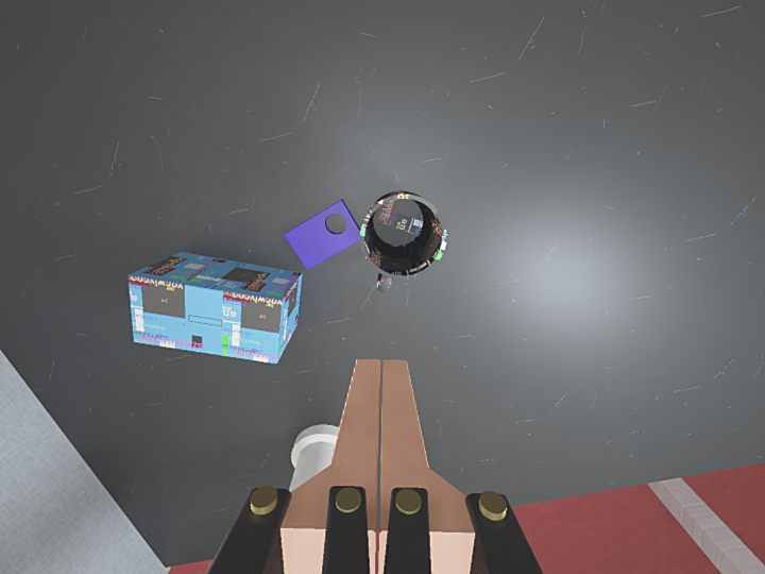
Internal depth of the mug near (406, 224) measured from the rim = 4 in
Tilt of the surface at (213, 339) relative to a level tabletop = 0°
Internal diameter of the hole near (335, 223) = 1 in
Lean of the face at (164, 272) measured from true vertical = 0°
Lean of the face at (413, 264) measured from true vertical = 2°
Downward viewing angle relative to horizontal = 69°
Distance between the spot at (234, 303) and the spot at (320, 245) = 4 in
